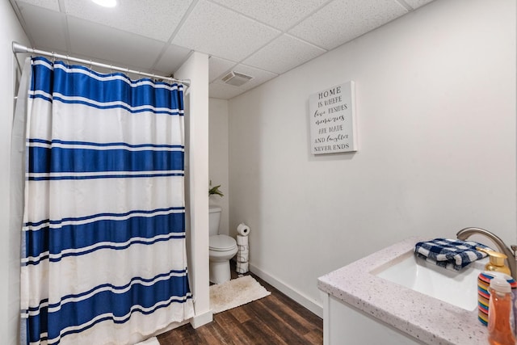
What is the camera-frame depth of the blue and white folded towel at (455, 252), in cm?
102.0
